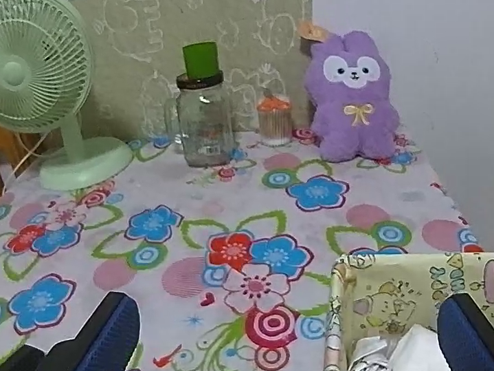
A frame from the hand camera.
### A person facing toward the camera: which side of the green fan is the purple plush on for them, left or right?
left

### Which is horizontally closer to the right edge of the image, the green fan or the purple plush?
the purple plush

